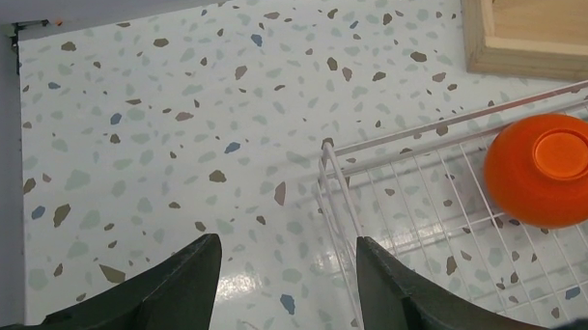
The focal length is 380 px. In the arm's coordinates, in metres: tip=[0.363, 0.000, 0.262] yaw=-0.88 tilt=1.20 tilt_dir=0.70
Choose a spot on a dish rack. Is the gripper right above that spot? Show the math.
Dish rack: at (408, 190)
Where the gripper would land: (297, 291)
Error right in the image ≈ 0.124 m
Error up in the image ≈ 0.110 m
Image right, in the arm's axes = (cos(yaw), sin(yaw)) = (cos(-0.88), sin(-0.88)) = (0.637, -0.771)
Image up, in the arm's axes = (-sin(yaw), cos(yaw)) = (0.771, 0.637)
Move = error right * image right + error up * image up = 0.124 * (0.637, -0.771) + 0.110 * (0.771, 0.637) = (0.164, -0.026) m
Goal = tip + move = (0.363, 0.000) + (0.164, -0.026) = (0.527, -0.026) m
Length of the move = sqrt(0.164^2 + (-0.026)^2) = 0.166 m
Lined up (within 0.02 m)? 0.166 >= 0.02, so no
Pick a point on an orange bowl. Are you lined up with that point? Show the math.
Orange bowl: at (547, 163)
Where the gripper would land: (297, 291)
Error right in the image ≈ 0.214 m
Error up in the image ≈ 0.098 m
Image right, in the arm's axes = (cos(yaw), sin(yaw)) = (cos(-0.88), sin(-0.88)) = (0.637, -0.771)
Image up, in the arm's axes = (-sin(yaw), cos(yaw)) = (0.771, 0.637)
Move = error right * image right + error up * image up = 0.214 * (0.637, -0.771) + 0.098 * (0.771, 0.637) = (0.212, -0.103) m
Goal = tip + move = (0.363, 0.000) + (0.212, -0.103) = (0.575, -0.103) m
Length of the move = sqrt(0.212^2 + (-0.103)^2) = 0.236 m
Lined up (within 0.02 m)? 0.236 >= 0.02, so no
